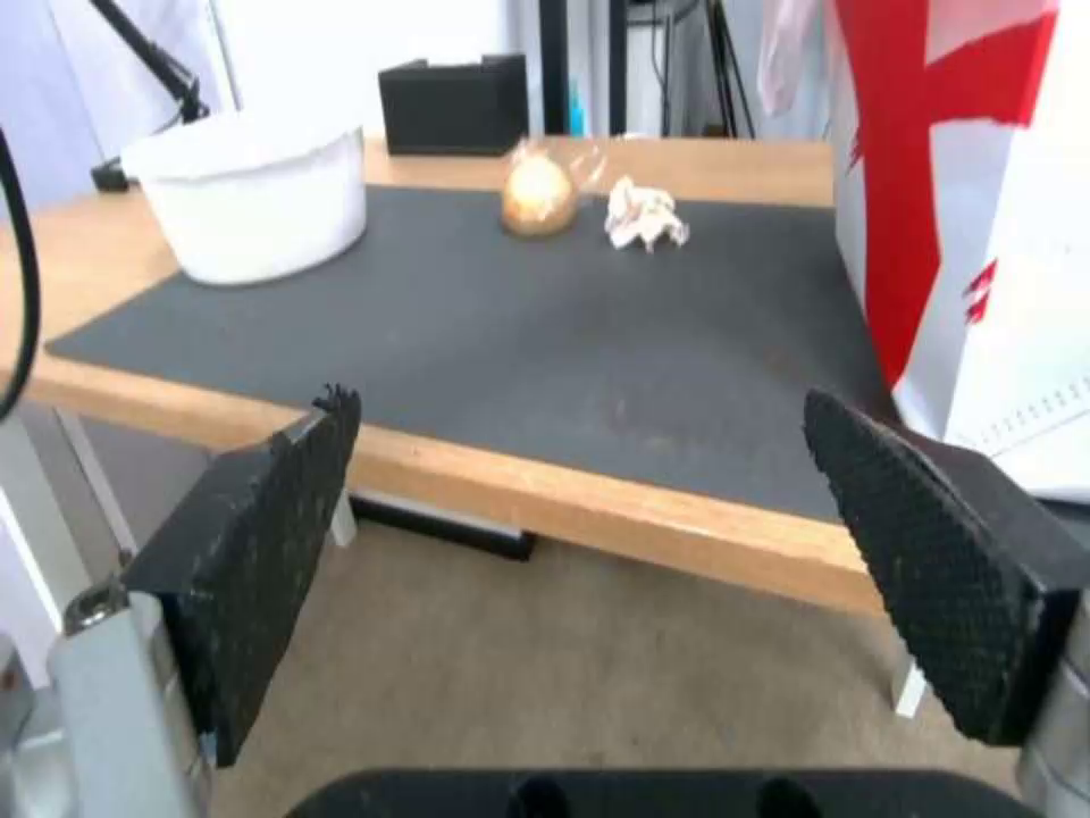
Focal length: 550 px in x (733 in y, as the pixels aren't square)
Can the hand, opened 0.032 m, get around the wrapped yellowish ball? Nope.
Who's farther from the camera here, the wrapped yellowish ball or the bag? The wrapped yellowish ball.
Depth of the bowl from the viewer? 0.487 m.
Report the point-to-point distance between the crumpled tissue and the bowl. 0.355 m.
